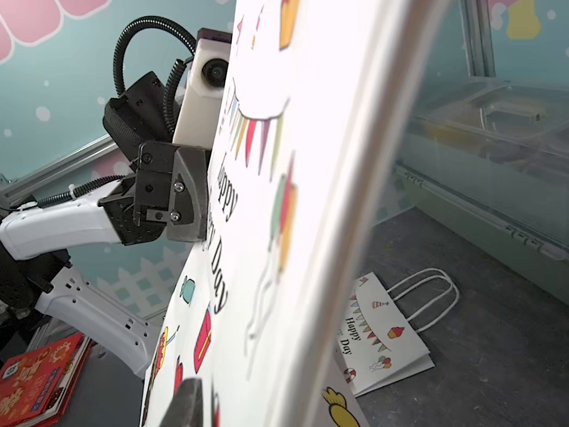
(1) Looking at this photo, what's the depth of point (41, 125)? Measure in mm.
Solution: About 648 mm from the camera.
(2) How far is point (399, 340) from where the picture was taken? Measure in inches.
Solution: The camera is 23.4 in from point (399, 340).
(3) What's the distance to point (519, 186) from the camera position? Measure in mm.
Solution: 538 mm, roughly.
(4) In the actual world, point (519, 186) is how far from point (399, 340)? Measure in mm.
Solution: Roughly 264 mm.
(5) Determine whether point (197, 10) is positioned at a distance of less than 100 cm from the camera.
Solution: Yes.
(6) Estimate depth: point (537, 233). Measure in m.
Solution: That's 0.538 m.
